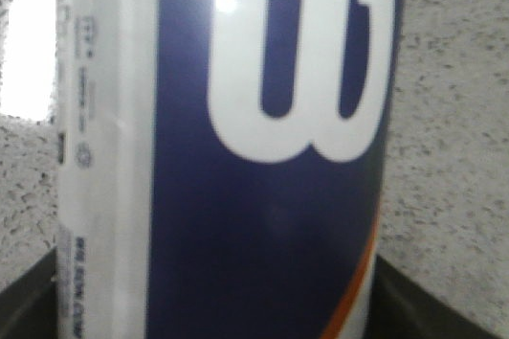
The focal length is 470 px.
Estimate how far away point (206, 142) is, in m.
0.066
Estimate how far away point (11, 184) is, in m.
0.151
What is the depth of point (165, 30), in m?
0.064
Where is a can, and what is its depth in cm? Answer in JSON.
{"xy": [227, 53], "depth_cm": 6.5}
